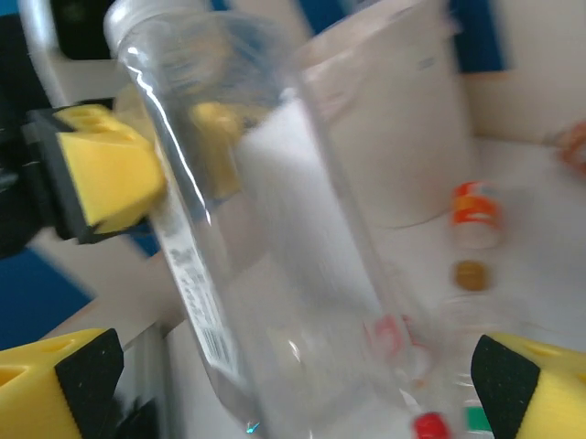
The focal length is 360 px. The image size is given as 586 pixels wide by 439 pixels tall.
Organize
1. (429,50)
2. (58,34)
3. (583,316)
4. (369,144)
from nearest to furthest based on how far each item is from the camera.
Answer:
(58,34) → (583,316) → (429,50) → (369,144)

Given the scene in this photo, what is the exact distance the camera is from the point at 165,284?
2.447 ft

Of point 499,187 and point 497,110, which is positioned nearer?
point 499,187

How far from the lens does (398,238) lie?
22.95 inches

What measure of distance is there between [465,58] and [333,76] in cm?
30.6

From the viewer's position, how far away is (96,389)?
0.084m

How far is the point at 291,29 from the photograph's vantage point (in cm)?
68.8

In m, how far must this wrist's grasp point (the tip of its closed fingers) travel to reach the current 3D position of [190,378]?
0.557

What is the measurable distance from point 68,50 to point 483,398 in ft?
0.737

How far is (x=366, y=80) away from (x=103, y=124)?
14.47 inches

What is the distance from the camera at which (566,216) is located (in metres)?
0.453

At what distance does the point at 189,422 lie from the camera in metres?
0.507

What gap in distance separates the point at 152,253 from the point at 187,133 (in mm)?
641

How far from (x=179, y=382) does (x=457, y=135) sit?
57.9cm

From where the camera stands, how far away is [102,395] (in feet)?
0.284

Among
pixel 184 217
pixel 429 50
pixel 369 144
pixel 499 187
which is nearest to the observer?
pixel 184 217

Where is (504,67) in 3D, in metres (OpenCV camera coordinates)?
(0.332, -0.237, 0.554)

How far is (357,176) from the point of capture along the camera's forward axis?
1.806ft

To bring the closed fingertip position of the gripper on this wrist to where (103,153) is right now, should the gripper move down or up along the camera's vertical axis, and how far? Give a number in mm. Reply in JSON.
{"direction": "up", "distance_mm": 59}

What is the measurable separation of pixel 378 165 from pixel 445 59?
15.9cm

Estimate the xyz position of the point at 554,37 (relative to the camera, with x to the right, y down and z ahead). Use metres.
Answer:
(0.346, -0.239, 0.469)

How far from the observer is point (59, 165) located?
0.510ft

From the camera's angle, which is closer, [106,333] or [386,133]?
[106,333]

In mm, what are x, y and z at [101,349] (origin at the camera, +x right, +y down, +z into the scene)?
(-46, 31, 86)

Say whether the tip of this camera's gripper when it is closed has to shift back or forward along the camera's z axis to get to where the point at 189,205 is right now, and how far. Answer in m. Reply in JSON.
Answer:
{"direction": "forward", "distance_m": 0.037}

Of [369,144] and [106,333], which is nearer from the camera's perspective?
[106,333]

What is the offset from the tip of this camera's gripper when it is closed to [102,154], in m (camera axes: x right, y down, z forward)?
(-0.075, -0.059, 0.045)
